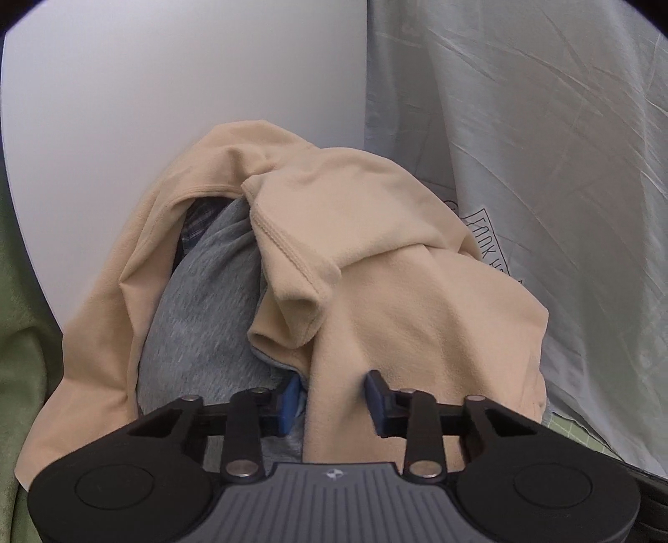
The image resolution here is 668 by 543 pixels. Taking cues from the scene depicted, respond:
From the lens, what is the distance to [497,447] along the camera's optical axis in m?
0.063

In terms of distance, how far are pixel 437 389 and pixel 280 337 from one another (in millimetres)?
85

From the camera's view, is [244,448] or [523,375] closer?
[244,448]

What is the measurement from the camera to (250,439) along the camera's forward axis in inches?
2.85

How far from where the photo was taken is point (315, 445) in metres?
0.140

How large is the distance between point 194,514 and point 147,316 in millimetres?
166

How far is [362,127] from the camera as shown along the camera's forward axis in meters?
0.351

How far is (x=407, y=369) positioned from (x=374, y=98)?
0.345 meters

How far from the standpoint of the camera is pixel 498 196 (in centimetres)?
30.0

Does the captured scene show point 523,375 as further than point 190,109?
No

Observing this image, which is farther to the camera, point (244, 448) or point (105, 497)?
point (244, 448)

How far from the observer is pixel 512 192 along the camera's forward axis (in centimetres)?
28.9

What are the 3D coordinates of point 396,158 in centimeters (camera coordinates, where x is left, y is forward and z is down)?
(-8.2, 36.4, -19.0)

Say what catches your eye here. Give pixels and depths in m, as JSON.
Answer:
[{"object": "white panel", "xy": [167, 104], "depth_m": 0.172}, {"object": "grey garment", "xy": [200, 318], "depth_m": 0.165}, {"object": "beige shirt", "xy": [376, 259], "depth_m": 0.165}]

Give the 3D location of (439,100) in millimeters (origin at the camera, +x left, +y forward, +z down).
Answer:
(-120, 281, -232)

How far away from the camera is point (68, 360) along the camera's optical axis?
0.606 ft

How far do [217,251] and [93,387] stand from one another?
167 millimetres

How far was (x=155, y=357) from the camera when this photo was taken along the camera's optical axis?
0.174 m
